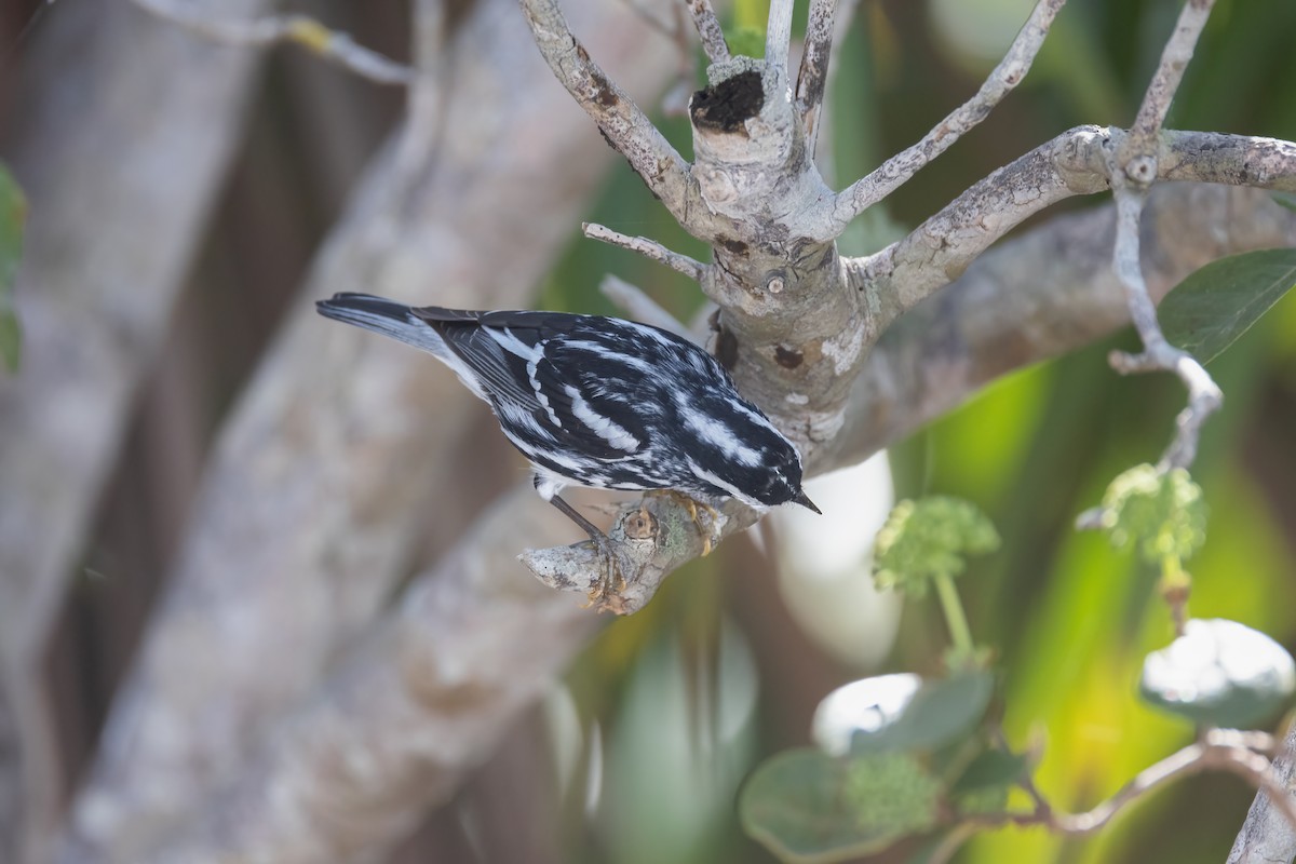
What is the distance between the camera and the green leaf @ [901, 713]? The camera sees the green leaf @ [901, 713] at a depth of 40.0 centimetres.
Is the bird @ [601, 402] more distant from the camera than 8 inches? Yes.
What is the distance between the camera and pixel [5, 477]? From the lens, pixel [5, 477] is about 58.6 centimetres away.
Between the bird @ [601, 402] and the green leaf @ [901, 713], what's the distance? A straight line from the bird @ [601, 402] to the green leaf @ [901, 713] would be 9.4 centimetres long.
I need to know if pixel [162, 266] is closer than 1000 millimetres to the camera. Yes.
